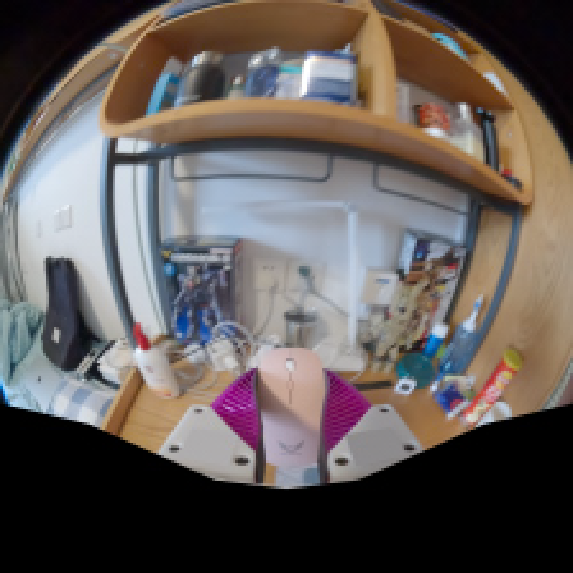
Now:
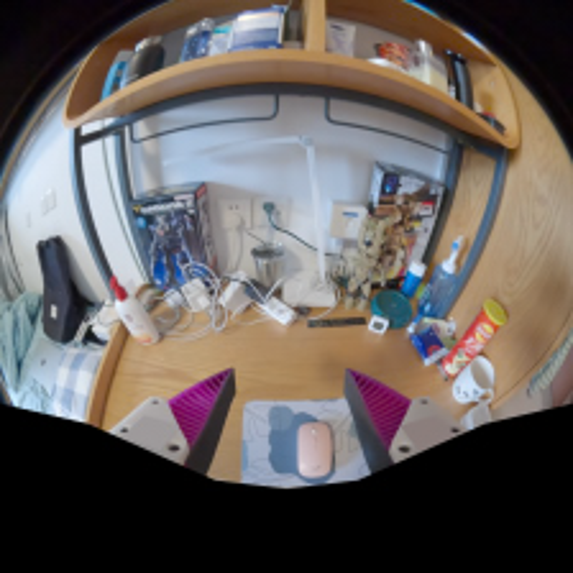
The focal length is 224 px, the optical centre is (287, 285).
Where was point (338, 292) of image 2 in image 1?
[367, 357]
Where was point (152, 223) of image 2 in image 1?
[181, 273]
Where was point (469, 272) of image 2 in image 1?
[487, 328]
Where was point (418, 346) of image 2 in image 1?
[441, 402]
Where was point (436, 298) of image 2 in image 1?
[456, 355]
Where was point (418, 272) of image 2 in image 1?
[440, 333]
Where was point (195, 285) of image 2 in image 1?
[223, 344]
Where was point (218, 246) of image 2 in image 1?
[247, 307]
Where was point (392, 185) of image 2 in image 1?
[423, 251]
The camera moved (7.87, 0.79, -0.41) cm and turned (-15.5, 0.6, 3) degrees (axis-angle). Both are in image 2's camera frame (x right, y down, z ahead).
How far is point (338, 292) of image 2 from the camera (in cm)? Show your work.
Match in image 1: (367, 357)
Lens distortion: too large to triangulate
Estimated depth ~ 63.6 cm
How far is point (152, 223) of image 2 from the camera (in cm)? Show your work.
Match in image 1: (181, 273)
Lens distortion: too large to triangulate
Estimated depth ~ 47.6 cm
